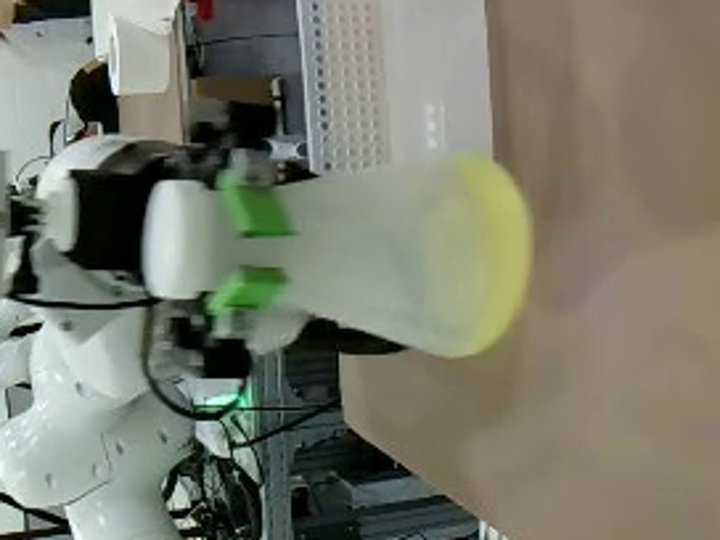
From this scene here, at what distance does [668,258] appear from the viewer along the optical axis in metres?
0.529

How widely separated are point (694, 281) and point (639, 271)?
0.164ft

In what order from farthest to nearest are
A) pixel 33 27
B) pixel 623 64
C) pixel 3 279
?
pixel 33 27
pixel 623 64
pixel 3 279

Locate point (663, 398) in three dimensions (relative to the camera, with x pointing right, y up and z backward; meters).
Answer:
(0.178, -0.069, -0.539)

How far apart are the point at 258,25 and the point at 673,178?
346.2 cm

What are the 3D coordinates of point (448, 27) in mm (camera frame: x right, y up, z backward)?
(69, 178, -694)

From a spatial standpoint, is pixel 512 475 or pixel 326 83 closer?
pixel 512 475

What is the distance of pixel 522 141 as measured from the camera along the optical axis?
662 mm

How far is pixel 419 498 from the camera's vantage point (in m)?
2.243

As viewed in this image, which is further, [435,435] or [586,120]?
[435,435]

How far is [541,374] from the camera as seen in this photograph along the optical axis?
0.664 meters

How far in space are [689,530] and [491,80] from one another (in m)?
0.345

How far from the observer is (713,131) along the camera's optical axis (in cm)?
48.5

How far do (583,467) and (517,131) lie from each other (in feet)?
0.766

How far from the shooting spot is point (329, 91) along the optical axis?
2.855ft

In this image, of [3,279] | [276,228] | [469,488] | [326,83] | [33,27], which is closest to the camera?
[276,228]

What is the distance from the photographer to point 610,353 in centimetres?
58.5

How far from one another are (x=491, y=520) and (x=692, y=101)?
377 mm

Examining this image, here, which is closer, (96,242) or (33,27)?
(96,242)

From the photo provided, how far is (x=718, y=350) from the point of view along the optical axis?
0.495m

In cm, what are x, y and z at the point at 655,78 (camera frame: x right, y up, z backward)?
(17.0, 11.1, -52.7)

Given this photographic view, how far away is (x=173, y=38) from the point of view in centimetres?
167.7

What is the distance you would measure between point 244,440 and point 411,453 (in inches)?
41.46
